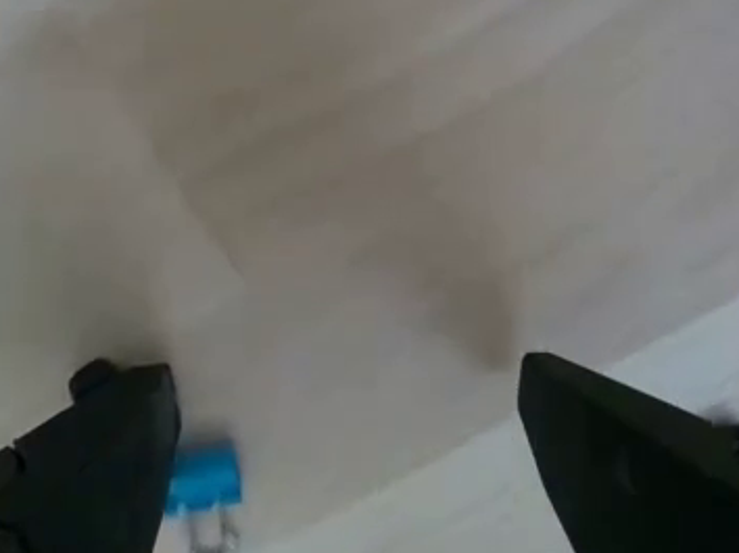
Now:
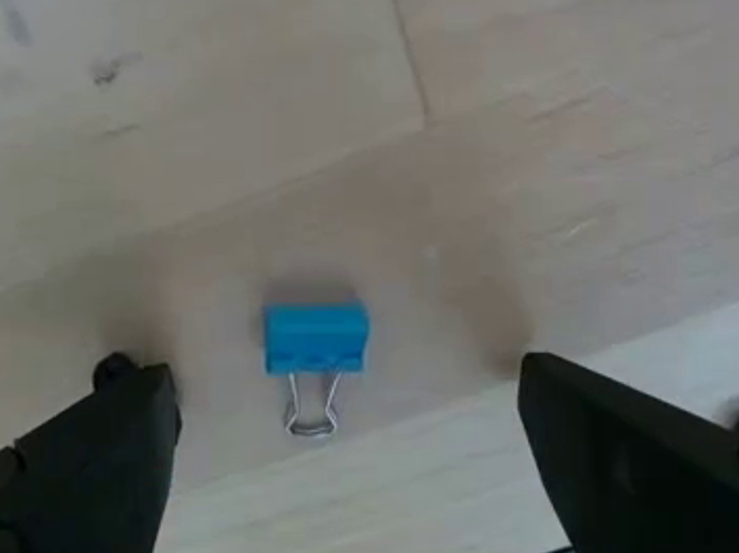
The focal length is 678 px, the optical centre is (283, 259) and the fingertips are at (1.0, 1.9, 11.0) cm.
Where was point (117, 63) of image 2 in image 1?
out of view
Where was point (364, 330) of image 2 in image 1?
[236, 478]
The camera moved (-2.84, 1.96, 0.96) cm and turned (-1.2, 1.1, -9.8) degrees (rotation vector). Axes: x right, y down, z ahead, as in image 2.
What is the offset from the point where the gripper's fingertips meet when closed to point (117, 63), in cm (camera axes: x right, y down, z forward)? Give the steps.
Same point in image 1: out of view, so can't triangulate
Depth by eye ≈ 9.1 cm
Right of the camera = (x − centre x) × depth / focal length = (117 − 283) × 9.1 / 678 = -2.2 cm
Down from the camera = (y − centre y) × depth / focal length = (63 − 259) × 9.1 / 678 = -2.6 cm
From the fingertips = (right, down, depth) − fingertips = (-2.2, -2.6, 9.1) − (1.0, 1.9, 11.0) = (-3.2, -4.5, -1.9) cm
Between the fingers? no
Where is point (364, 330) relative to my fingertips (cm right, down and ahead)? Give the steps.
Same point in image 1: (236, 478)
Lens distortion: small
With the camera's turn undone = (236, 478) rotated by (1.2, -1.1, 9.8) degrees = (188, 451)
Parallax in x = 188 − 364 = -176 px
Pixels from centre = 188 − 283 = -95 px
Depth = (focal length × move right − pixels from centre × move ahead) / parallax = (678 × (-2.84) − (-95) × 0.96) / (-176) = (-1925.52 − (-91.2)) / (-176) = -1834.32 / (-176) = 10.4 cm
Right of the camera = (x − centre x) × depth / focal length = (364 − 283) × 10.4 / 678 = 1.2 cm
Down from the camera = (y − centre y) × depth / focal length = (330 − 259) × 10.4 / 678 = 1.1 cm
From the fingertips = (right, down, depth) − fingertips = (1.2, 1.1, 10.4) − (1.0, 1.9, 11.0) = (0.2, -0.8, -0.6) cm
Between the fingers? yes
